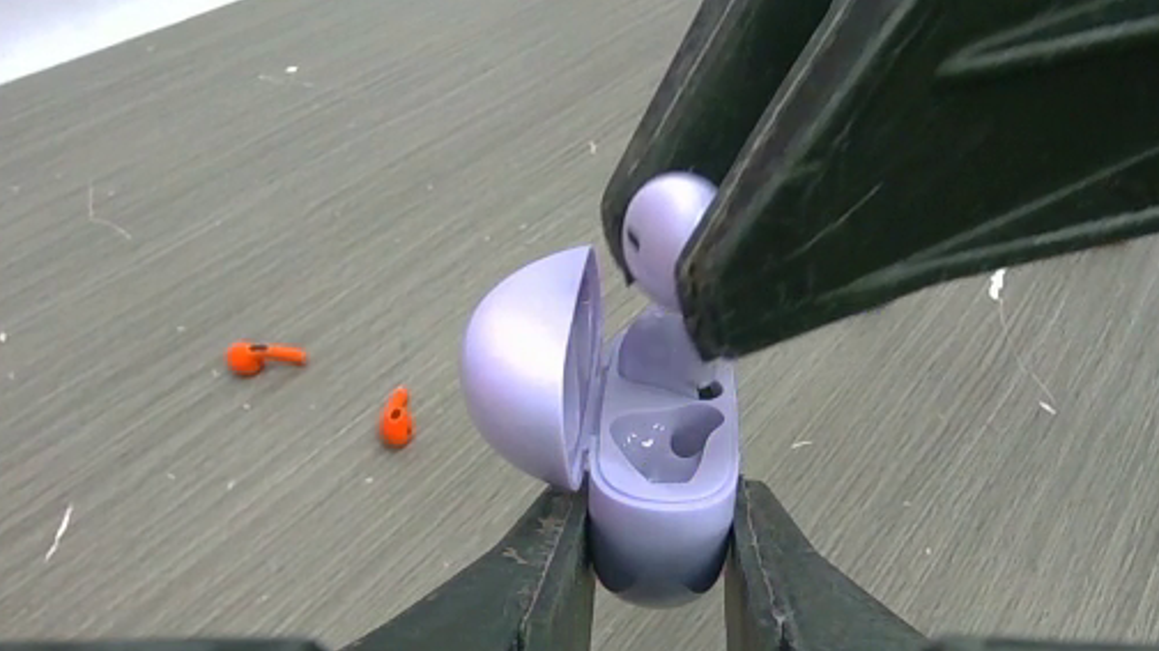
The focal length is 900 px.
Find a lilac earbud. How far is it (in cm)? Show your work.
Location: (665, 217)
Edge pixels: (644, 294), (679, 172)
Size in the image = √((679 − 644)² + (294 − 172)²) = 127 px
Actual size ≈ 1.5 cm
Distance = focal length × actual size ÷ size in the image = 900 × 1.5 ÷ 127 = 10.6 cm
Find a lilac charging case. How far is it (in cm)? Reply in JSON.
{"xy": [661, 516], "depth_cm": 11.4}
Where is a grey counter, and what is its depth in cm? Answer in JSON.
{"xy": [205, 136], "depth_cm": 52.1}
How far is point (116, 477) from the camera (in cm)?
35.6
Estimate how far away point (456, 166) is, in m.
0.52
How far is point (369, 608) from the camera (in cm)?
32.7
